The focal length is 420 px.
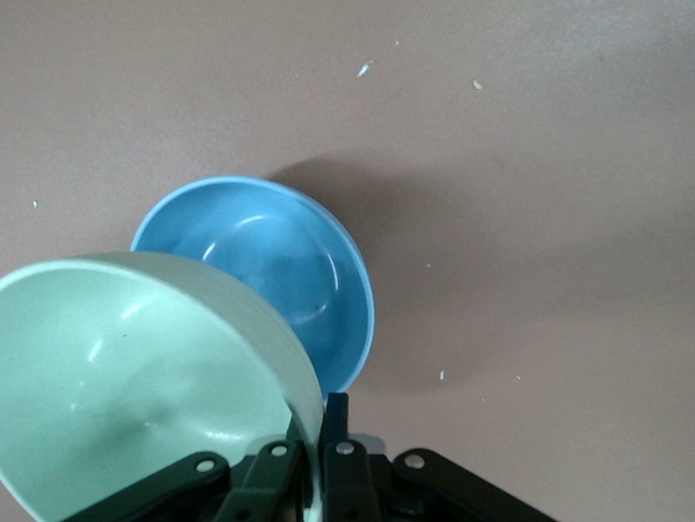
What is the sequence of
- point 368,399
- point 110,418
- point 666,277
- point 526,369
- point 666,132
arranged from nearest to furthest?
point 110,418 < point 666,132 < point 666,277 < point 526,369 < point 368,399

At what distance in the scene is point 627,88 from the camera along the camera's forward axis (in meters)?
0.197

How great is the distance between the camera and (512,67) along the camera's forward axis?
203 mm

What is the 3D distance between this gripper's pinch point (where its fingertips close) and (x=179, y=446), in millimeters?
71

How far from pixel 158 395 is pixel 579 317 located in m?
0.221

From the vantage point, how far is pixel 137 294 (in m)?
0.167

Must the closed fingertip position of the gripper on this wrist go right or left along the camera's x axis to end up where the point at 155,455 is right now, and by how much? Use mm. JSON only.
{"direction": "left", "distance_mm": 74}

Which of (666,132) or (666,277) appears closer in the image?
(666,132)

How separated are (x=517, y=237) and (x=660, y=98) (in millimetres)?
90

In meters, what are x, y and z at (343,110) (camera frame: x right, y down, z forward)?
(-0.003, -0.081, 0.224)

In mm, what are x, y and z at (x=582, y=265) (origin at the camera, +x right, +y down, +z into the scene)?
(126, 2, 226)

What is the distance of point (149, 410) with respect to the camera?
18.4cm

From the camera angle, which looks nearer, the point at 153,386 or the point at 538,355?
the point at 153,386

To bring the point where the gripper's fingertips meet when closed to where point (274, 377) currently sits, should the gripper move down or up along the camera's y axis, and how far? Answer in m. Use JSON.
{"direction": "up", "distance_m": 0.027}

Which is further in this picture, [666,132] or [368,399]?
[368,399]

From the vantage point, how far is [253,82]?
0.228m

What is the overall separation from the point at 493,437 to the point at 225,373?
183mm

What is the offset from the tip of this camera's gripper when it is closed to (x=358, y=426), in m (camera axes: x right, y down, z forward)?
(0.017, 0.052, 0.123)

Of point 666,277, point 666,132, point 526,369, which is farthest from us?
point 526,369

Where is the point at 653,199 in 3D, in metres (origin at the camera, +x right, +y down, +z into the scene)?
(0.152, -0.032, 0.209)

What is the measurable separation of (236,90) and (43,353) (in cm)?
15.8

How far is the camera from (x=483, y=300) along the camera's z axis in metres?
0.242

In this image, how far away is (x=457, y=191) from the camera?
22.6 centimetres

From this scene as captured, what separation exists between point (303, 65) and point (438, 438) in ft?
0.796

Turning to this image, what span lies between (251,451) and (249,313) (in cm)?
8.3

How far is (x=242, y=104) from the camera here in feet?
0.765

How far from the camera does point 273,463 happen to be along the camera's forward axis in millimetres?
111
